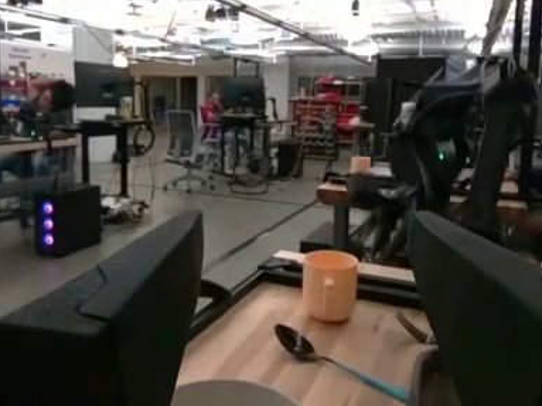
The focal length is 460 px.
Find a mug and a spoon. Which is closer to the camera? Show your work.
Mug: pixel (330, 265), depth ≈ 75.1 cm
Spoon: pixel (295, 343), depth ≈ 61.1 cm
Depths: 61.1 < 75.1
Closer: spoon
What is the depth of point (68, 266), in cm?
337.0
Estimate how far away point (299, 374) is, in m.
0.57
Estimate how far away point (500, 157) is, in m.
0.73
